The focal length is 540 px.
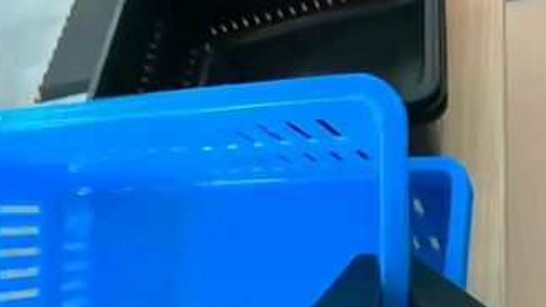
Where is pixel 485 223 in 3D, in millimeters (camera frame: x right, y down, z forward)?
(86, 28, 207)

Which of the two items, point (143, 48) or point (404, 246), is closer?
point (404, 246)

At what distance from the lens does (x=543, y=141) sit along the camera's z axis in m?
0.36

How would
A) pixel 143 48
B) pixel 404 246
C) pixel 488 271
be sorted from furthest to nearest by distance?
1. pixel 143 48
2. pixel 488 271
3. pixel 404 246

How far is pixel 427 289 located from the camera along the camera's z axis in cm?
8.3

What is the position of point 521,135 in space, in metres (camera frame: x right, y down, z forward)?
(0.179, -0.013, 0.368)

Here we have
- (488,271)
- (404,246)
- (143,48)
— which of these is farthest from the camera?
(143,48)

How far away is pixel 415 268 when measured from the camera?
9.3 centimetres

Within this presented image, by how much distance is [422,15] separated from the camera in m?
0.26

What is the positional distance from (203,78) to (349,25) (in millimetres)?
87

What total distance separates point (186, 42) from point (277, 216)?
0.546 feet

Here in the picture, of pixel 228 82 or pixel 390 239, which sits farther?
pixel 228 82

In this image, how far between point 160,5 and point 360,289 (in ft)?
0.78

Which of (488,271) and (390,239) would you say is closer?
(390,239)

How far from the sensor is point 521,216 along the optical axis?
0.34 m

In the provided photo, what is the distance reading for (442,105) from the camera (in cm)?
17.7

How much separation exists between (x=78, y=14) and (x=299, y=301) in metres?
2.76

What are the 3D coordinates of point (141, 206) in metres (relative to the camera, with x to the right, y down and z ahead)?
(-0.044, 0.018, 0.190)

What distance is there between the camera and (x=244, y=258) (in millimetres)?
170

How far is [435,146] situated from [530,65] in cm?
20.9

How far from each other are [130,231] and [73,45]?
100.99 inches

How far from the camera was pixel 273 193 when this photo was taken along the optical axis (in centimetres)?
16.7

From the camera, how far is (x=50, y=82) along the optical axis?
252.2 cm
